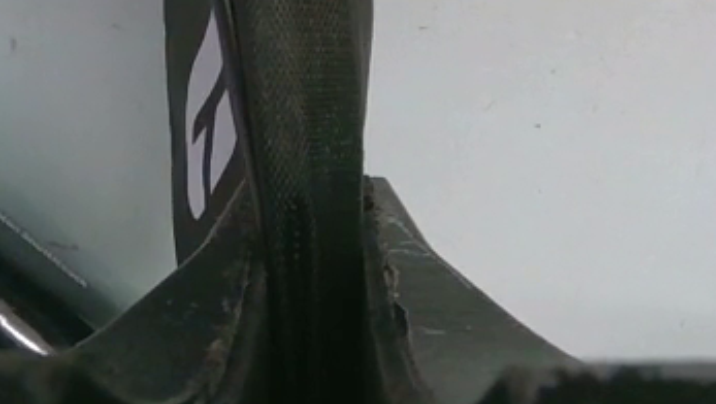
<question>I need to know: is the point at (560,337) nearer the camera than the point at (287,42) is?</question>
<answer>No</answer>
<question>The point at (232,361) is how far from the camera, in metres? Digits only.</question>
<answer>0.079</answer>
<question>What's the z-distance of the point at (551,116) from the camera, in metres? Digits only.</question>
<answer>0.305</answer>
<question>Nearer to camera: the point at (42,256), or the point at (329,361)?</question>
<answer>point at (329,361)</answer>
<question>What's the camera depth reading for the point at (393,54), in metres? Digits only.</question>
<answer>0.309</answer>
